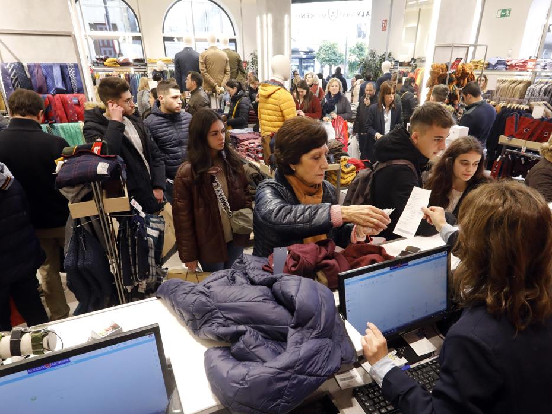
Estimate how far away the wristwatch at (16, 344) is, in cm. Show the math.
Edges: (19, 329), (13, 356)
Real span ≈ 8.4 cm
Span in pixels = sqrt((19 - 13)^2 + (356 - 329)^2) = 28 px
Focal length ≈ 350 px
Depth = focal length * real span / span in pixels = 350 * 8.4 / 28 = 105.0 cm
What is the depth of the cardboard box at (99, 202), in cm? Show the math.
Edges: (68, 205), (129, 197)
Real span ≈ 39.6 cm
Span in pixels = sqrt((129 - 68)^2 + (205 - 197)^2) = 62 px
Depth = focal length * real span / span in pixels = 350 * 39.6 / 62 = 223.5 cm
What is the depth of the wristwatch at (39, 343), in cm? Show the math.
Edges: (40, 329), (40, 354)
Real span ≈ 7.6 cm
Span in pixels = 354 - 329 = 25 px
Depth = focal length * real span / span in pixels = 350 * 7.6 / 25 = 106.4 cm
